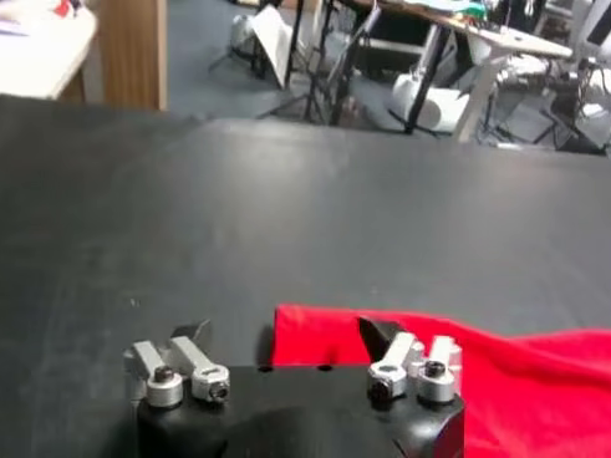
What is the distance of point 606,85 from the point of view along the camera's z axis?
145.6 centimetres

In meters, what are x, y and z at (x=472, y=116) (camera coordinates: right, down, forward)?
(0.676, -0.459, 1.730)

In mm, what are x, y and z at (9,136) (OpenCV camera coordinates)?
(-276, -86, 357)

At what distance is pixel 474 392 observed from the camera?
241 mm

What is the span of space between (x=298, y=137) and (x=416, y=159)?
0.481 feet

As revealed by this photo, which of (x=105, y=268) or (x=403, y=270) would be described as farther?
(x=403, y=270)

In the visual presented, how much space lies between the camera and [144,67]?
2.788ft

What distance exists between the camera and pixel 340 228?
14.25 inches

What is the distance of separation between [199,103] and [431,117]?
1.470m

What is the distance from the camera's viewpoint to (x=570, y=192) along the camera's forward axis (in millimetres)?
528

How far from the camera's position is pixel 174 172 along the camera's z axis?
1.221ft

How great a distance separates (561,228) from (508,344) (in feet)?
0.806

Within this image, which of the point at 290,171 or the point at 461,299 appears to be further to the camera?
the point at 290,171

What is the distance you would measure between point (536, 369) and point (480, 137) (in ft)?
9.580

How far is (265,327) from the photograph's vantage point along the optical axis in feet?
0.846

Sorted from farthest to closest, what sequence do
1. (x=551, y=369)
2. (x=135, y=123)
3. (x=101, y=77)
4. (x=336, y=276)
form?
(x=101, y=77), (x=135, y=123), (x=336, y=276), (x=551, y=369)

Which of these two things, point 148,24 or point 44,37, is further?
point 148,24

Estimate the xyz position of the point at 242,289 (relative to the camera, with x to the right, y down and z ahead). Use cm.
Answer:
(-4.4, 4.1, 27.8)

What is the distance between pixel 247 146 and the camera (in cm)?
44.1

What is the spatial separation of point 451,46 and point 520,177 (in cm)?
258.3

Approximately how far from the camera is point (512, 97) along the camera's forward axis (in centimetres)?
339.4

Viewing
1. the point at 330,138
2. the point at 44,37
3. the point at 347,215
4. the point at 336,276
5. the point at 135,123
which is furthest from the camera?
the point at 44,37

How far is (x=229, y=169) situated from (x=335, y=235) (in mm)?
125
